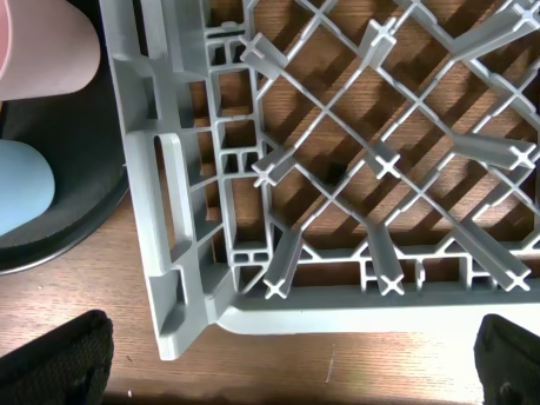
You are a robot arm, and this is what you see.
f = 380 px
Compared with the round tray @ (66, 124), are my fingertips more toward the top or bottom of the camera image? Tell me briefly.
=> The fingertips are nearer the bottom of the camera image than the round tray @ (66, 124).
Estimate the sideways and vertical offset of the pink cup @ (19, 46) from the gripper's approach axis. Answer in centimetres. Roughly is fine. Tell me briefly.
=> You'd move 13cm left and 6cm up.
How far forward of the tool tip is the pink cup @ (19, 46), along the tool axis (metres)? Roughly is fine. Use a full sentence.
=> The fingertips would draw even with the pink cup @ (19, 46) after a forward move of 0.12m.
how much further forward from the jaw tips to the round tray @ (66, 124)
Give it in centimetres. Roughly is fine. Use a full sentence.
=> Counting only the direction the gripper points, the round tray @ (66, 124) is ahead of the jaw tips by 19cm.
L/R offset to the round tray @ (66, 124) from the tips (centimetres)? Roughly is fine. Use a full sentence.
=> Centering the tool tip on the round tray @ (66, 124) calls for a sideways translation of 16cm left.
